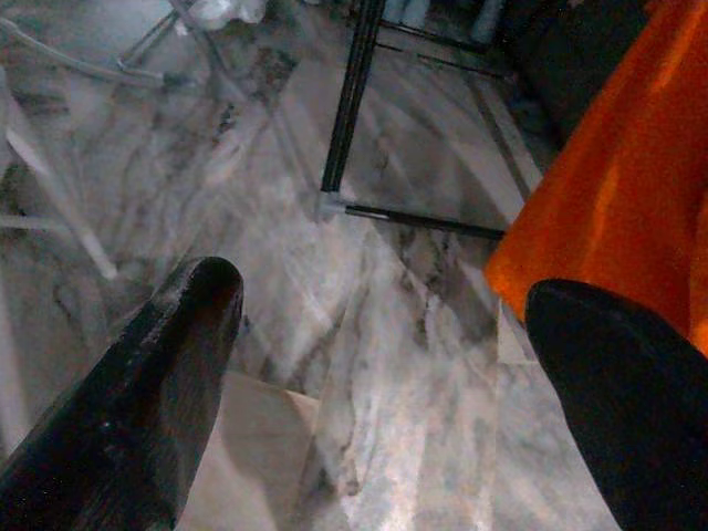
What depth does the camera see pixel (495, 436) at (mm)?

It's about 746 mm away.

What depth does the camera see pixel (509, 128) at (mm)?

It's about 1232 mm away.

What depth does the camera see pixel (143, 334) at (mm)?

It's about 66 mm away.

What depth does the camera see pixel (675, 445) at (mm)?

It's about 61 mm away.

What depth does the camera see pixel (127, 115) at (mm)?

It's about 881 mm away.

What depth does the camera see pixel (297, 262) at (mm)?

It's about 815 mm away.

